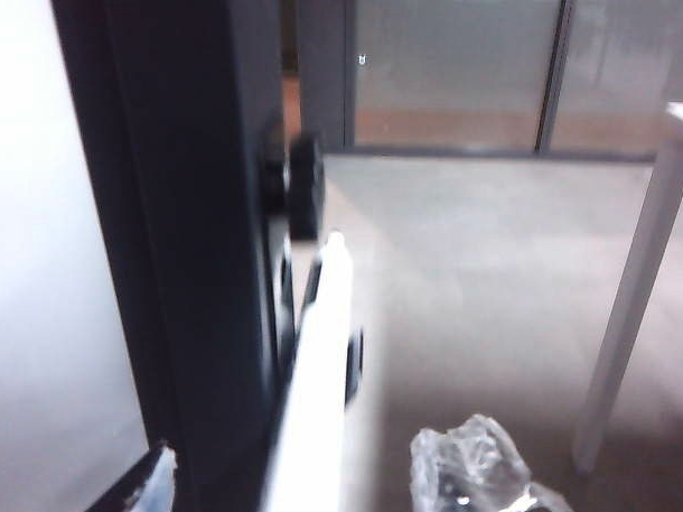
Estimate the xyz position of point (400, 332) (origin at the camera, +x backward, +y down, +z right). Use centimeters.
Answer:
(-139.7, 20.9, 16.1)

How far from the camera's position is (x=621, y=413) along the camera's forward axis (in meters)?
1.192

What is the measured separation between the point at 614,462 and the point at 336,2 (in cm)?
186.8

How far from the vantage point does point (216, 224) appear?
0.317 feet

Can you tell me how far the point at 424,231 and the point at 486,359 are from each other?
0.680m

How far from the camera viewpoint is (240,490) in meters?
0.133

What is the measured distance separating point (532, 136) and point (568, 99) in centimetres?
20.8

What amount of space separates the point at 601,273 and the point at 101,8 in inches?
72.16

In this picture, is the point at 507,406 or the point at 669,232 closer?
the point at 669,232

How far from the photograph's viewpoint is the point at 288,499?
0.318 ft

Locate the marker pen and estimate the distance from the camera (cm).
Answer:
(320, 364), 12.7 cm

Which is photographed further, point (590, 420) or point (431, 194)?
point (431, 194)

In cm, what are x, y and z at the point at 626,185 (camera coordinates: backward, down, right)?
(-230.2, -31.9, 128.6)

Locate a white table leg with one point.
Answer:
(639, 297)

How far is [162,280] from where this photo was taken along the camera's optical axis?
104 millimetres

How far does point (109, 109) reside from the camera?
0.089 metres

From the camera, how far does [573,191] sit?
2228 millimetres

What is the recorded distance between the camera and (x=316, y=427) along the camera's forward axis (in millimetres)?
112

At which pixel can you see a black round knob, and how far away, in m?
(305, 189), 0.101 m

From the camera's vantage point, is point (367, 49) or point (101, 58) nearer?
point (101, 58)
